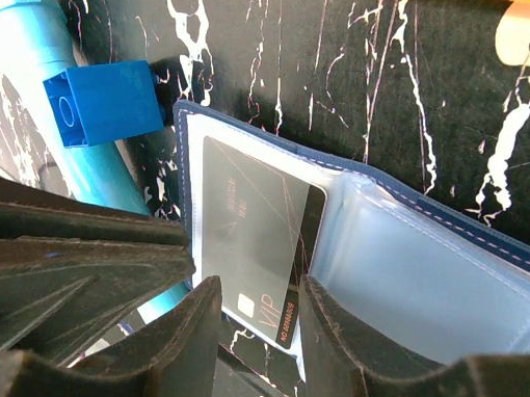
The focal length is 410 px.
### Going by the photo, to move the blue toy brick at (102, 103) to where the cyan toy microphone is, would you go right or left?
Left.

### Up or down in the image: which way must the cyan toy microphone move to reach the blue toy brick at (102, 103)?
Down.

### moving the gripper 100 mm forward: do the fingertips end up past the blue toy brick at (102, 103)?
Yes.

